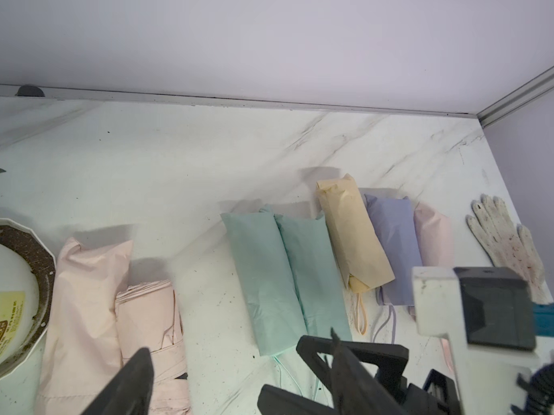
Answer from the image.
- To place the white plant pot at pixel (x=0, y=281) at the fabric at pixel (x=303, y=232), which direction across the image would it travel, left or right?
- Right.
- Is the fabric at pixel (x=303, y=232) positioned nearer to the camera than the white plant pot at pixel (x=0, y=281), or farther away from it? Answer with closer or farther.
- Farther.
